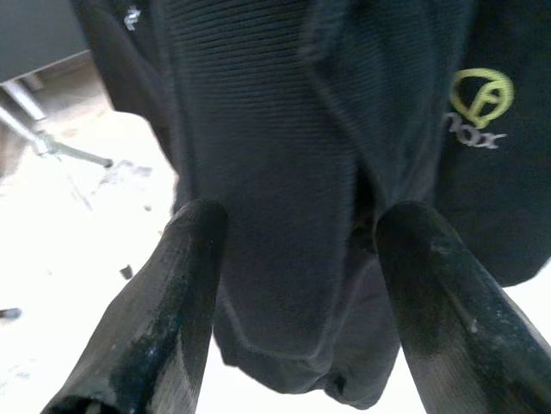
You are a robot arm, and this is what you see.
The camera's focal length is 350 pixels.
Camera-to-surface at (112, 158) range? about 1012 mm
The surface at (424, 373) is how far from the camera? about 71 mm
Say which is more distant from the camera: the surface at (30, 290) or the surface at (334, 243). the surface at (30, 290)
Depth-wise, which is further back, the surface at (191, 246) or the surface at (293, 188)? the surface at (293, 188)
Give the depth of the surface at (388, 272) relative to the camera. about 89 mm
